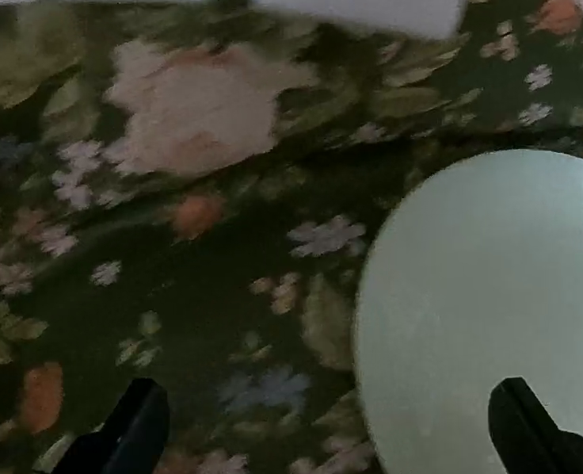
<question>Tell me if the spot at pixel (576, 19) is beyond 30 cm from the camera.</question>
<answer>no</answer>
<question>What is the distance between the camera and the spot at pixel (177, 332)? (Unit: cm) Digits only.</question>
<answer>15.4</answer>
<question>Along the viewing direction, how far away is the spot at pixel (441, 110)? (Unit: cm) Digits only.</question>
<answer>16.1</answer>
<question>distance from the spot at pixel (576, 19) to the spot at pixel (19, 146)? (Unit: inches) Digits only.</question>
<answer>7.9</answer>
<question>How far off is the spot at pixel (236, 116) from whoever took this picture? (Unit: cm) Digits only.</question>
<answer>14.6</answer>
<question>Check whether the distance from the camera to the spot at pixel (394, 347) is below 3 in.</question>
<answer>no</answer>
